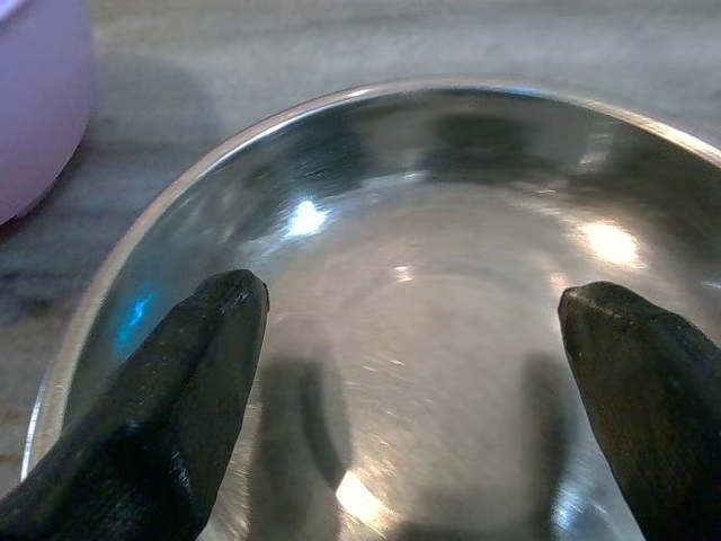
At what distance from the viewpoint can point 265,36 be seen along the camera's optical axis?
0.20 meters

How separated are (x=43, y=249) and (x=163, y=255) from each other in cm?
5.1

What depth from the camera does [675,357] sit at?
0.07 metres

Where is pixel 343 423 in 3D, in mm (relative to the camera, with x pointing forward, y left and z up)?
(111, 4, -39)

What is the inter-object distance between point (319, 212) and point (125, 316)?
2.38 inches

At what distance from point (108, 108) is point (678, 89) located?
209mm

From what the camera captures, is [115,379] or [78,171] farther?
[78,171]

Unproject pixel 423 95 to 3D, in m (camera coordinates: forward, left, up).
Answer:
(0.127, -0.018, 0.047)

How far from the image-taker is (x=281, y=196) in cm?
13.5

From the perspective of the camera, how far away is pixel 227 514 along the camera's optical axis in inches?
3.84

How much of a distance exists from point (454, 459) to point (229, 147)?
0.10m

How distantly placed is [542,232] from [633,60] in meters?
0.09

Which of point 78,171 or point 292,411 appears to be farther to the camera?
point 78,171

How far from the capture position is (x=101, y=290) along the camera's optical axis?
0.335ft

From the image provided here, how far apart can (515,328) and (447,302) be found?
1.9 centimetres

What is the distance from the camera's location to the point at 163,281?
0.12 metres

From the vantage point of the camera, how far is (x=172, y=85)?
184mm

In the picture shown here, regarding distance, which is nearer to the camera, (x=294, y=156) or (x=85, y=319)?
(x=85, y=319)

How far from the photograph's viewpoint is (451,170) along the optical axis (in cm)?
13.9

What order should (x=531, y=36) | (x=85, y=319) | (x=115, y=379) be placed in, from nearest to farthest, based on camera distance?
(x=115, y=379), (x=85, y=319), (x=531, y=36)

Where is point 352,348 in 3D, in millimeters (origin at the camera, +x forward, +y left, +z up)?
(121, 2, -22)

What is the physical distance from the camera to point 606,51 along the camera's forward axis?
0.17 metres

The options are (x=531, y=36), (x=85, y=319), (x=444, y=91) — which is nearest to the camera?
(x=85, y=319)
